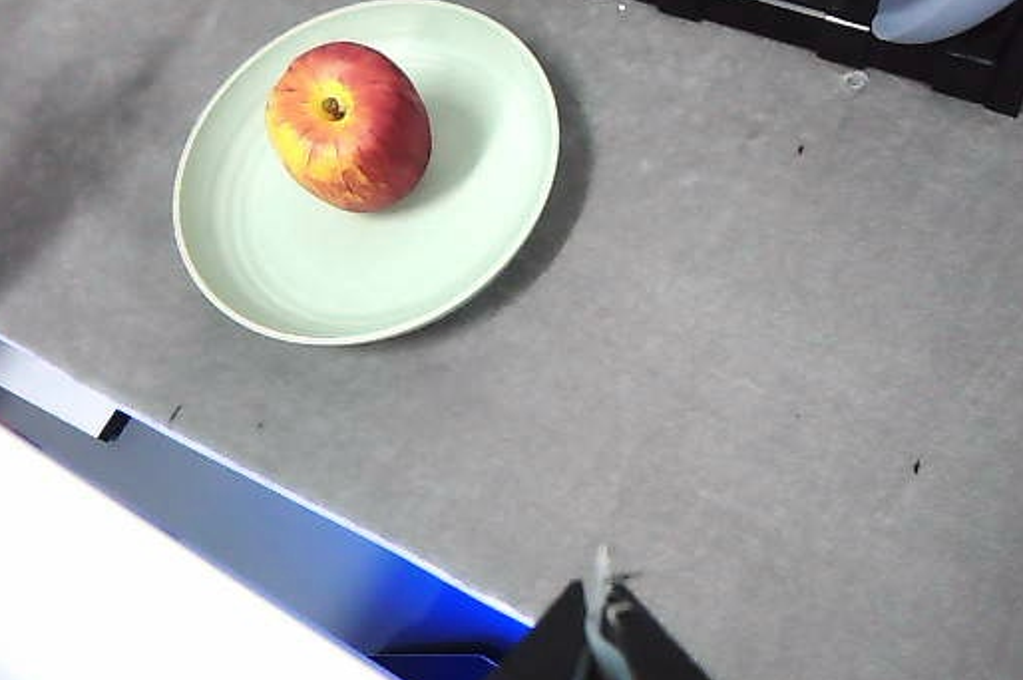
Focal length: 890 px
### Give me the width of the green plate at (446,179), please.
Roughly 19.9 centimeters.

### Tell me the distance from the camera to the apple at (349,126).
Roughly 40.3 centimeters.

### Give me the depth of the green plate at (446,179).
Roughly 45.9 centimeters.

